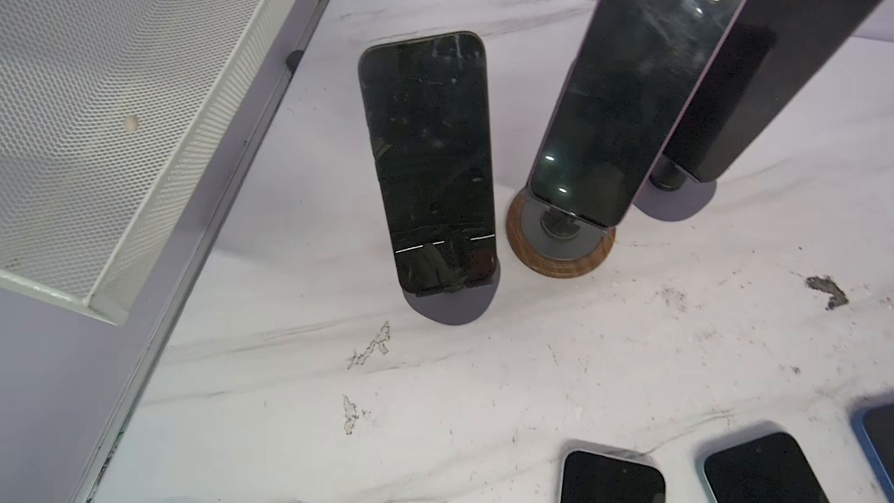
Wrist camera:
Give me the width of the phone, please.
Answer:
70 millimeters
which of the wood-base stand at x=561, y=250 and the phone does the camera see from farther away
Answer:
the wood-base stand
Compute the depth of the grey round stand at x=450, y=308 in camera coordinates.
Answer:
351 millimeters
